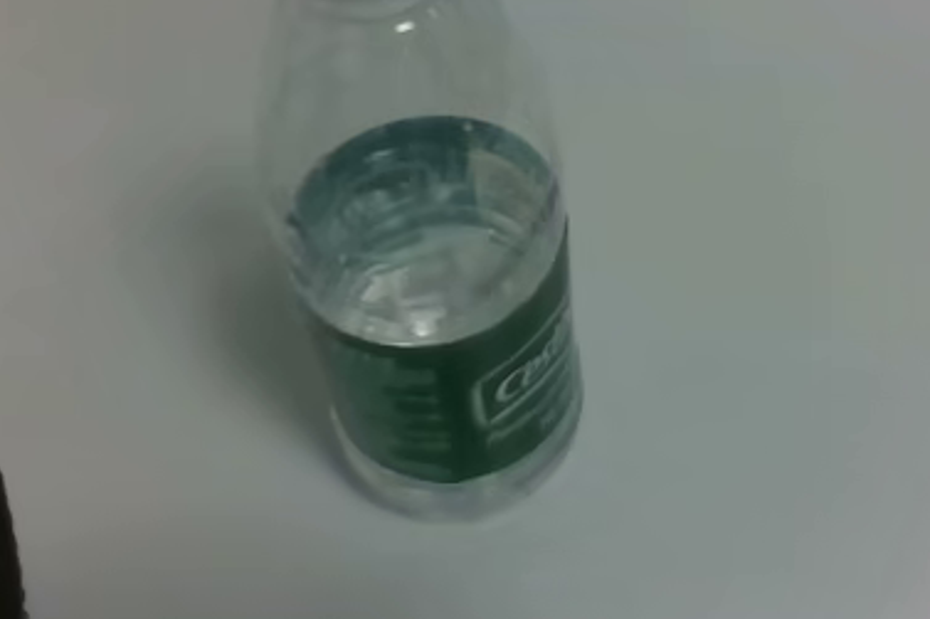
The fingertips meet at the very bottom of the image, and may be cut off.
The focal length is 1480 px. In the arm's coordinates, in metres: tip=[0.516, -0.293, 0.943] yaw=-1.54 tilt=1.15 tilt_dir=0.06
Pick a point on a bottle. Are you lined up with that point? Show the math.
Bottle: at (425, 223)
Going straight down, the gripper lands: below the image
Offset right in the image ≈ -0.030 m
Offset up in the image ≈ 0.131 m
Image right, in the arm's axes = (cos(yaw), sin(yaw)) = (cos(-1.54), sin(-1.54)) = (0.031, -1.000)
Image up, in the arm's axes = (-sin(yaw), cos(yaw)) = (1.000, 0.031)
Move = offset right * image right + offset up * image up = -0.030 * (0.031, -1.000) + 0.131 * (1.000, 0.031) = (0.130, 0.034) m
New position = tip + move = (0.516, -0.293) + (0.130, 0.034) = (0.646, -0.259) m
Length of the move = sqrt(0.130^2 + 0.034^2) = 0.134 m
Lined up (within 0.02 m)? 0.134 >= 0.02, so no
